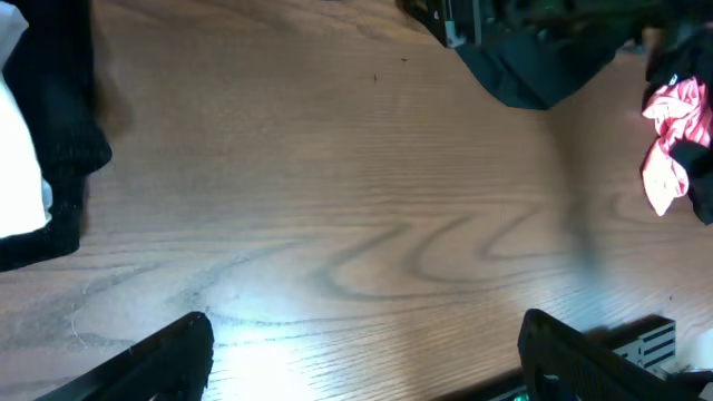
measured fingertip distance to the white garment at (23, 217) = 192 millimetres.
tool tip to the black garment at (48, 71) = 218 millimetres.
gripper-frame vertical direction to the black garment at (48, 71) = Up.
